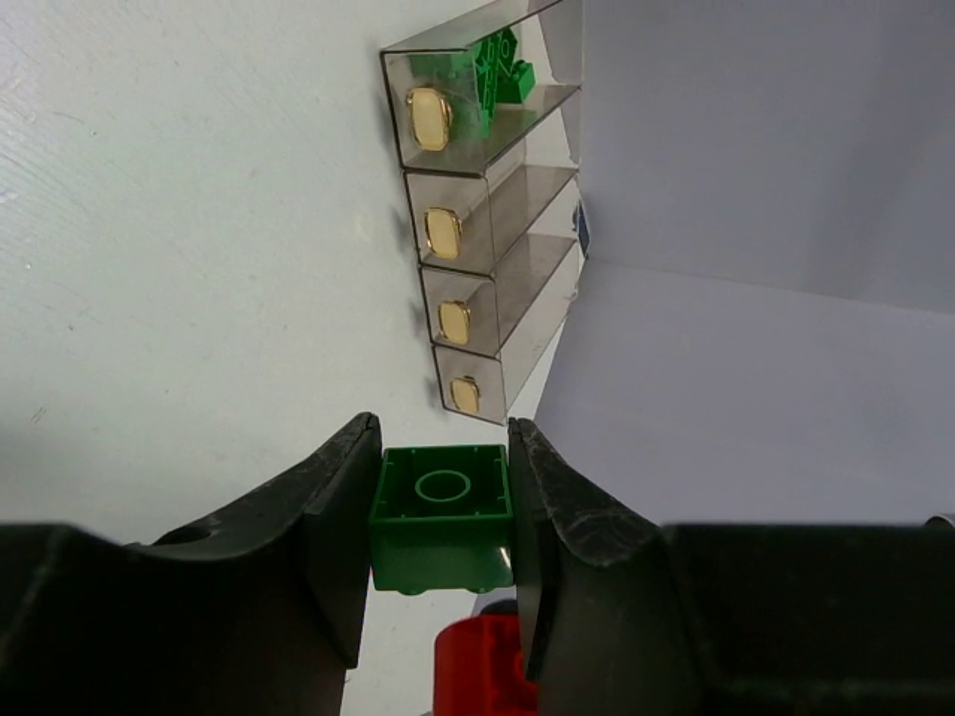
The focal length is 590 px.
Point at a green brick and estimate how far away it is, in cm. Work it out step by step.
Pixel: (442, 515)
Edges: (439, 448), (442, 588)
Span in the image = sqrt((442 - 439)^2 + (588 - 448)^2) = 140 px
Real span: about 3.3 cm
Distance from the camera = focal length * real span / span in the image = 590 * 3.3 / 140 = 13.9 cm
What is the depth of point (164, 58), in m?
0.248
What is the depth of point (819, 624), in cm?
3.0
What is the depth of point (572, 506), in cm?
8.6
